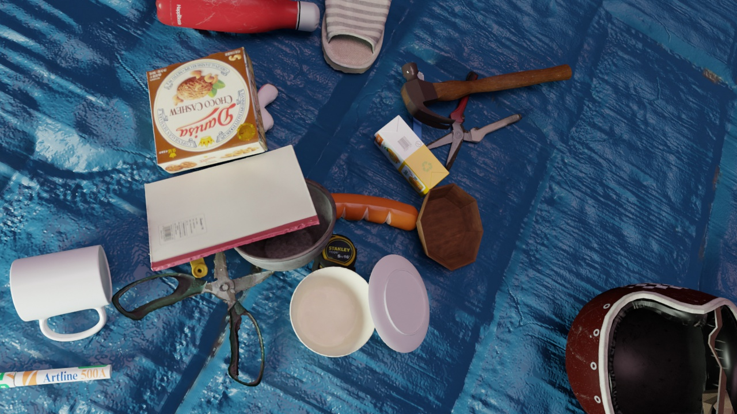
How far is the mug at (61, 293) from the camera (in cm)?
63.5
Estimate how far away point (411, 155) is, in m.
0.79
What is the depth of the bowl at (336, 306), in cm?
70.7
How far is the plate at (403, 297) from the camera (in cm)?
72.6
